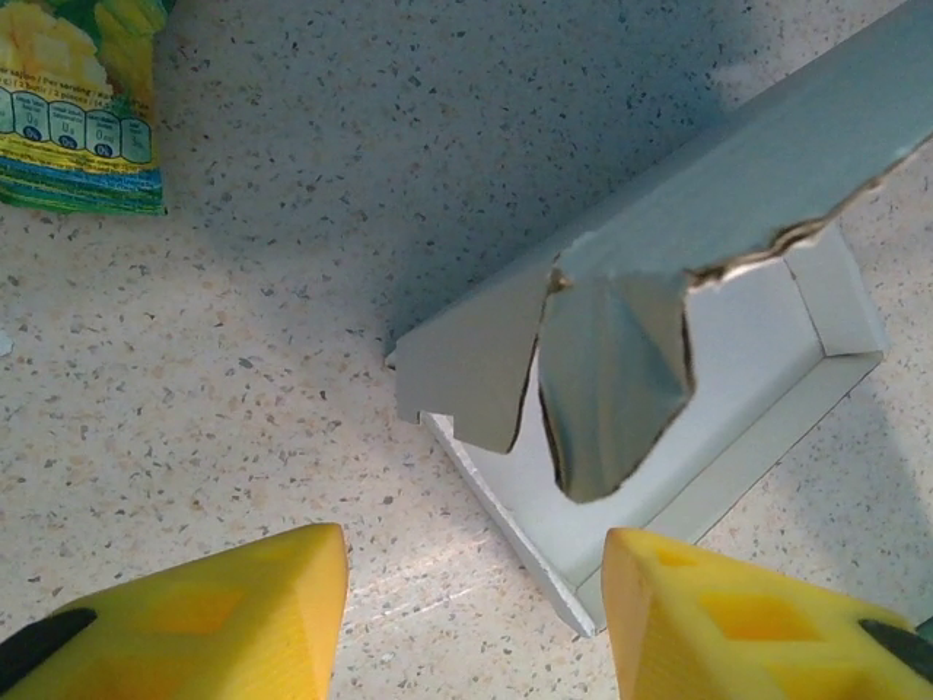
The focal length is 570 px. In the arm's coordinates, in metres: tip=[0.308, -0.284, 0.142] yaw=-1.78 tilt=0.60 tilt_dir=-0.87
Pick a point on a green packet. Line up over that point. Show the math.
Green packet: pixel (79, 152)
Spot straight below the gripper: (345, 437)
Error right in the picture ~ -0.078 m
Error up in the picture ~ 0.089 m
Picture right, in the arm's axes = (cos(yaw), sin(yaw)) = (cos(-1.78), sin(-1.78)) = (-0.208, -0.978)
Picture up, in the arm's axes = (-sin(yaw), cos(yaw)) = (0.978, -0.208)
Move = error right * picture right + error up * picture up = -0.078 * (-0.208, -0.978) + 0.089 * (0.978, -0.208) = (0.103, 0.058) m
Target = tip + move = (0.308, -0.284) + (0.103, 0.058) = (0.411, -0.226) m
Distance to move = sqrt(0.103**2 + 0.058**2) = 0.118 m
Lined up to begin with (within 0.02 m)? 0.118 >= 0.02, so no
